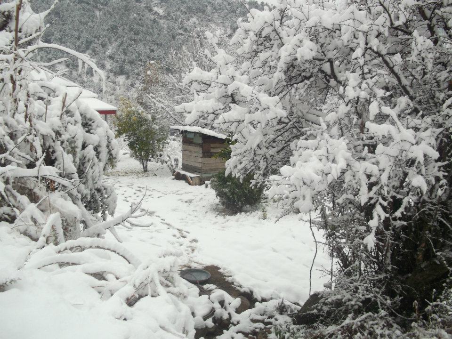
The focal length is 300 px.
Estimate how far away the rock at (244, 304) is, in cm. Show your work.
Endpoints: (241, 296), (241, 313)
Real span ≈ 22.6 cm
Apparent span = 313 - 296 = 17 px
Depth = focal length × real span / apparent span = 300 × 22.6 / 17 = 398.8 cm
